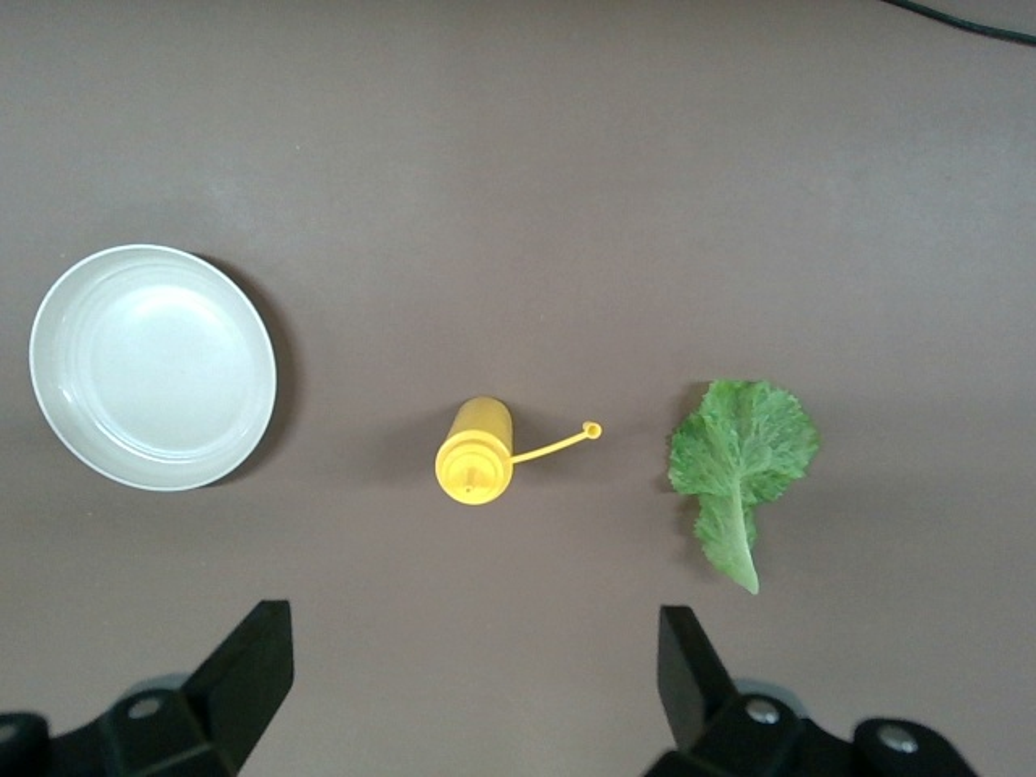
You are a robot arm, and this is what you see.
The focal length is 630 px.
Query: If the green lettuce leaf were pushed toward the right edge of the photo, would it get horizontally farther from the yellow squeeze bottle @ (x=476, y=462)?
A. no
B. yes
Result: B.
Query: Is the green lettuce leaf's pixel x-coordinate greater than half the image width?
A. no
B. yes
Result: B.
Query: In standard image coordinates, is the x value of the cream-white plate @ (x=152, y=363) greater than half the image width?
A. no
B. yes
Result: A.
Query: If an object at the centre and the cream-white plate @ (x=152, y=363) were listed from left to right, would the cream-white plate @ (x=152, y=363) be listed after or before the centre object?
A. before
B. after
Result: A.
